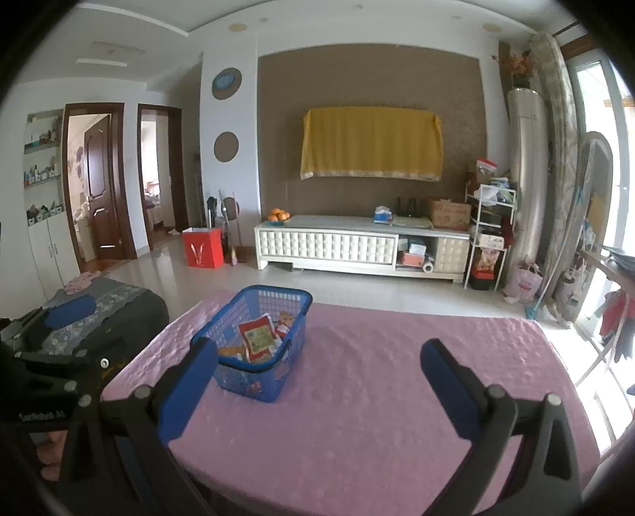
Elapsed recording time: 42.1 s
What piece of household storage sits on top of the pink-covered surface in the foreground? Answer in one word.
Basket
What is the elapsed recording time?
The elapsed recording time is 42.1 s.
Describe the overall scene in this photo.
This is a bright living room with white walls, a glossy pale floor and a long white cabinet against a brown wall panel. A large pink-covered surface fills the foreground, with black and blue gripper jaws reaching in over it. Doorways with dark wooden frames are on the left, and daylight comes through glass on the right.
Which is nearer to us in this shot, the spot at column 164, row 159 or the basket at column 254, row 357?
basket at column 254, row 357
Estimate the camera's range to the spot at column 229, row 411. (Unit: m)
0.38
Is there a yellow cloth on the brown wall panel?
Yes, there is.
